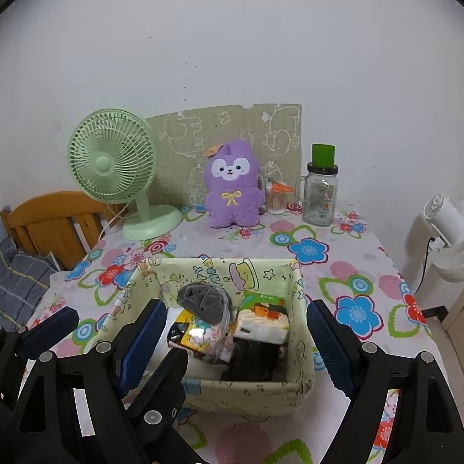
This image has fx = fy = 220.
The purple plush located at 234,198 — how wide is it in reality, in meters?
~0.125m
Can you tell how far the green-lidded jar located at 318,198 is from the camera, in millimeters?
~458mm
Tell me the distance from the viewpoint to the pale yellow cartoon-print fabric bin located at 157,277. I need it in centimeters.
~27.9cm
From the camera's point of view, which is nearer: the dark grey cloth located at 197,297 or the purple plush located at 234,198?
the dark grey cloth
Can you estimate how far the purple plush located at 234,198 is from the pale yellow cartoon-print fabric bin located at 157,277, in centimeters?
~27.4cm
